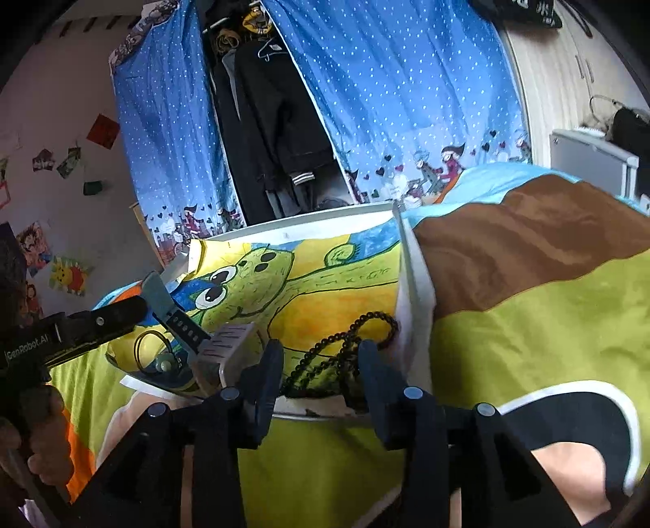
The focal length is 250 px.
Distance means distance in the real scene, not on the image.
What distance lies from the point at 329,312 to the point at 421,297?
0.082 meters

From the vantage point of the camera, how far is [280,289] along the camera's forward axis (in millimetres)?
271

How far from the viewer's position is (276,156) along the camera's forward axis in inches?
31.42

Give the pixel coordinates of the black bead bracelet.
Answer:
(345, 341)

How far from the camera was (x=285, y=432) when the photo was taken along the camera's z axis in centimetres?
15.4

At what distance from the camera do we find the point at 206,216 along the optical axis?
36.91 inches

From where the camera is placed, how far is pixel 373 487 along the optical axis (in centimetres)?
11.2

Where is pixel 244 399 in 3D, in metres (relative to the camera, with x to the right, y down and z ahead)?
(-0.027, 0.041, 0.078)

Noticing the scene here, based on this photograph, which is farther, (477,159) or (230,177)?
(230,177)

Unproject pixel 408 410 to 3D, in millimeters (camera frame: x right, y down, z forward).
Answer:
(29, 43, 72)

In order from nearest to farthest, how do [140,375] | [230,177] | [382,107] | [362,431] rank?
[362,431], [140,375], [382,107], [230,177]

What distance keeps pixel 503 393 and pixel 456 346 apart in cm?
5.2

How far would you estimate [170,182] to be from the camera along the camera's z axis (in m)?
0.917

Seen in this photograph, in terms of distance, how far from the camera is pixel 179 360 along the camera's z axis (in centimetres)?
21.7

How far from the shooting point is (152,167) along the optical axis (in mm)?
885

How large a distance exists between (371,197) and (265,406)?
76.9cm

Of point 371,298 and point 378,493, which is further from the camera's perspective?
point 371,298

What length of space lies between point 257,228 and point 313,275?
0.139 meters
